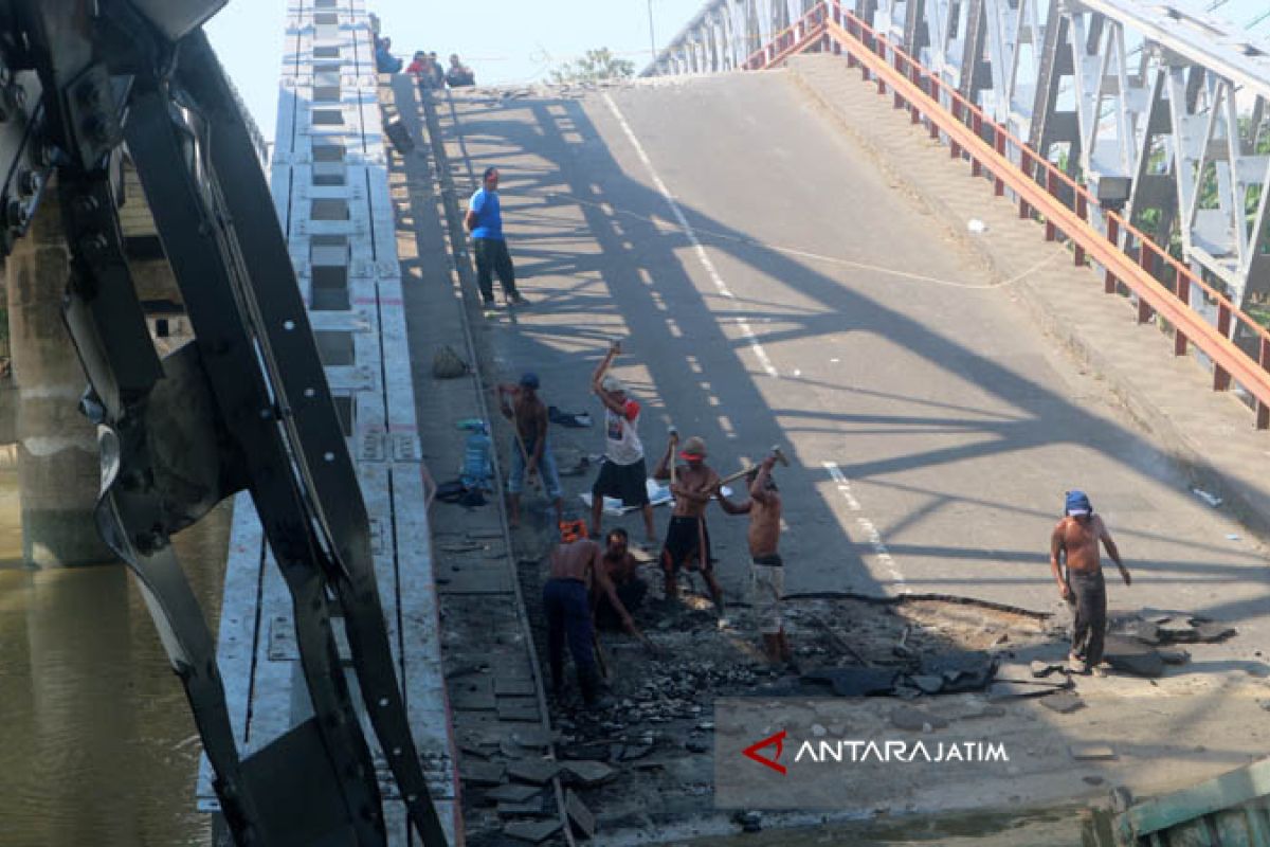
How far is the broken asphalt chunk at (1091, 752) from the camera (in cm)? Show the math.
Edges: (1071, 753), (1115, 753)
Real size ≈ 31.2 cm
Apparent size = 1115 − 1071 = 44 px
Focal length ≈ 1860 px
Depth = focal length × real size / apparent size = 1860 × 31.2 / 44 = 1318.9 cm
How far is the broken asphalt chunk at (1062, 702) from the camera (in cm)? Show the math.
Edges: (1043, 705), (1083, 699)
Real size ≈ 30.4 cm
Apparent size = √((1083 − 1043)² + (705 − 699)²) = 40 px
Depth = focal length × real size / apparent size = 1860 × 30.4 / 40 = 1413.6 cm
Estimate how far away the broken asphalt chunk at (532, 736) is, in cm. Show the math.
Edges: (511, 735), (558, 739)
Real size ≈ 32.3 cm
Apparent size = √((558 − 511)² + (739 − 735)²) = 47 px
Depth = focal length × real size / apparent size = 1860 × 32.3 / 47 = 1278.3 cm
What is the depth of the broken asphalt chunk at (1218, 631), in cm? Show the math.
Edges: (1195, 632), (1237, 632)
Real size ≈ 33.5 cm
Apparent size = 1237 − 1195 = 42 px
Depth = focal length × real size / apparent size = 1860 × 33.5 / 42 = 1483.6 cm
